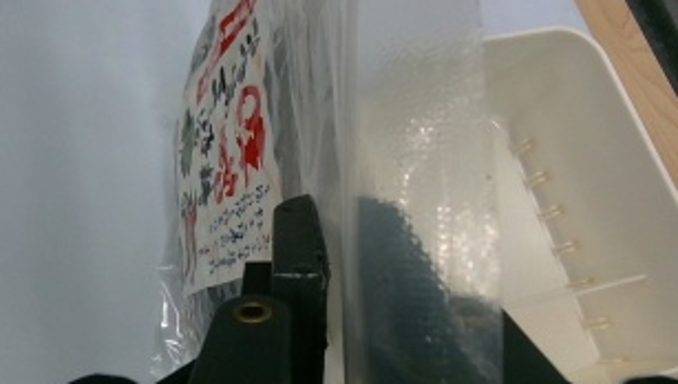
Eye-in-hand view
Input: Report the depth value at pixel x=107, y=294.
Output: 27.2 centimetres.
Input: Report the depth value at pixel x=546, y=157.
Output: 33.7 centimetres.
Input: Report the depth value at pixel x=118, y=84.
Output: 32.1 centimetres.
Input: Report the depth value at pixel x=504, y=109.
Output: 34.8 centimetres.
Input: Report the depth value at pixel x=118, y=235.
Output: 28.5 centimetres.
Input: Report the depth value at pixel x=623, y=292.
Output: 29.4 centimetres.
